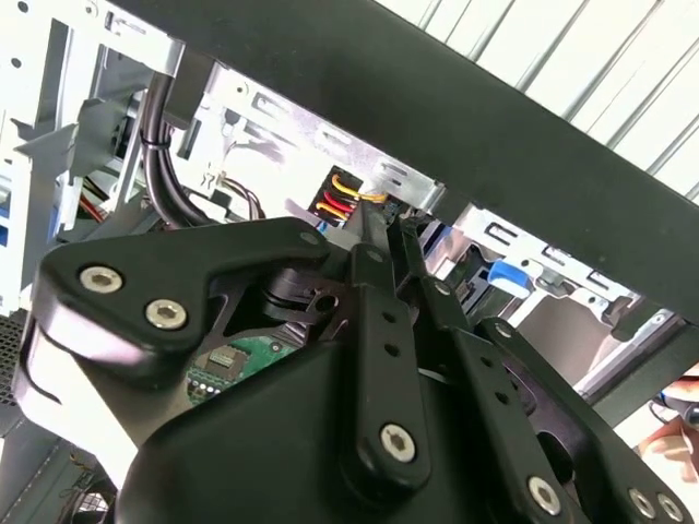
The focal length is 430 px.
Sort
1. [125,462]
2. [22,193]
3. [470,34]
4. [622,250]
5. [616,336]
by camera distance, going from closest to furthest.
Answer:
[125,462] < [22,193] < [622,250] < [616,336] < [470,34]

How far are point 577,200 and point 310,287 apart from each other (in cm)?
9.7

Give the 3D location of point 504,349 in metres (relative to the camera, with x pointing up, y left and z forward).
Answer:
(-0.023, -0.040, 0.111)

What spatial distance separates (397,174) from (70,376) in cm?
11.0

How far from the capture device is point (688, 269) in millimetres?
155

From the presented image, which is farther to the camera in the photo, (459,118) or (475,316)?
(475,316)

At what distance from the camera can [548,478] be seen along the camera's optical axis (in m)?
0.069

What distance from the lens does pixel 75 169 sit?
153 millimetres

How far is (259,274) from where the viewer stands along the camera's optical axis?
10.0 centimetres

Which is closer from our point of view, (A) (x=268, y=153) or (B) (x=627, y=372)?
(B) (x=627, y=372)

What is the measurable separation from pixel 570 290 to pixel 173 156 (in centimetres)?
22.6

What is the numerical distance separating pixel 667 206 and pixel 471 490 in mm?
127

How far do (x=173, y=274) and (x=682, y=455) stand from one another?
0.742 meters

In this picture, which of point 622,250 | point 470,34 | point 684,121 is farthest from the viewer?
point 684,121

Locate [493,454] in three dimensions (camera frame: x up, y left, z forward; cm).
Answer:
(-3.2, -2.4, 7.1)

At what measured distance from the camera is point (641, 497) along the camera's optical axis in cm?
7.8

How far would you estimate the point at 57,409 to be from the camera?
0.073 m

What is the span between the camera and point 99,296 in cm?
6.6

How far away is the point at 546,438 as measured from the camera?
0.103 m

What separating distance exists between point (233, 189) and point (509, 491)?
0.841 feet

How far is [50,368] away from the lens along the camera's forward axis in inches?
2.74

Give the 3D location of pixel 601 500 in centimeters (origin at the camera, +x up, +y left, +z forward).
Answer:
(-4.5, -4.7, 8.0)
